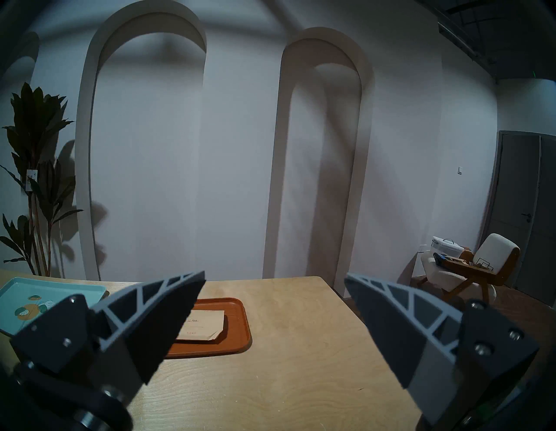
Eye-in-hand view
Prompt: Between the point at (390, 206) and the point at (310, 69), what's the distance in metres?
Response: Estimated: 1.36 m.

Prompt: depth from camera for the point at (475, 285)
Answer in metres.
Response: 1.48 m or so.

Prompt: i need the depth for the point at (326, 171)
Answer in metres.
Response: Depth: 1.83 m.

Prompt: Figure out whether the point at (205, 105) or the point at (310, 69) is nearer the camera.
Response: The point at (205, 105).

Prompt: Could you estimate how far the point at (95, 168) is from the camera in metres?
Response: 1.32 m or so.

